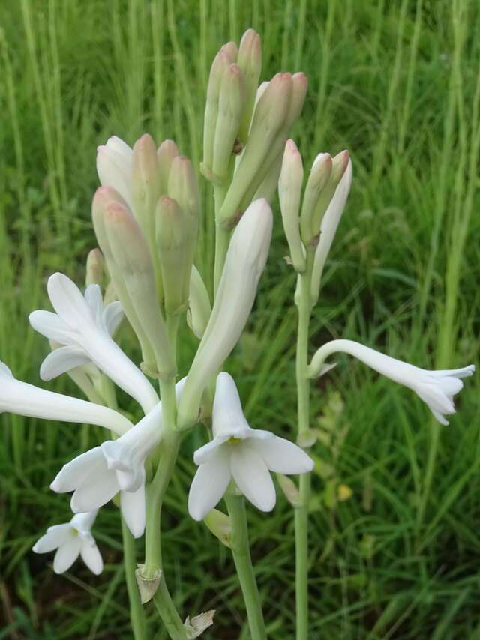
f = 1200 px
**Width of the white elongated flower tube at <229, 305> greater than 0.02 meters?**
no

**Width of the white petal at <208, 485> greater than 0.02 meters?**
no

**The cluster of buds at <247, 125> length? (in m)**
Estimated 0.055 meters.

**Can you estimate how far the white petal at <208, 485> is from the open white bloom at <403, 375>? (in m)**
My estimate is 0.094 meters.

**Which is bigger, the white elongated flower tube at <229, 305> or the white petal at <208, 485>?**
That's the white elongated flower tube.

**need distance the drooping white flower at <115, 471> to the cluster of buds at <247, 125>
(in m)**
Straight line: 0.105 meters.

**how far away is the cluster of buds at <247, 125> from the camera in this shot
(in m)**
0.345 meters from the camera.

